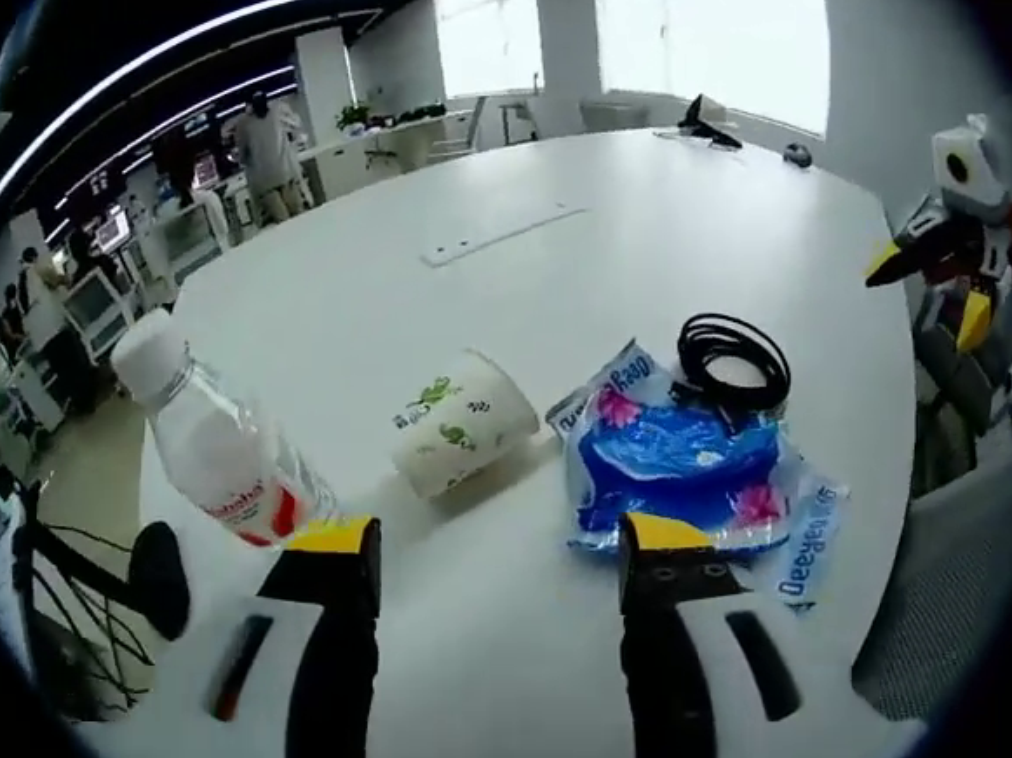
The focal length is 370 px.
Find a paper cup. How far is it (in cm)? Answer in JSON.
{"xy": [472, 412], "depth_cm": 20.3}
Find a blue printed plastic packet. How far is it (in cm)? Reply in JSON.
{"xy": [647, 453], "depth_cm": 19.5}
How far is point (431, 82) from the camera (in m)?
3.878
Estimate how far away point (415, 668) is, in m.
0.142
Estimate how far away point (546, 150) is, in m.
0.976
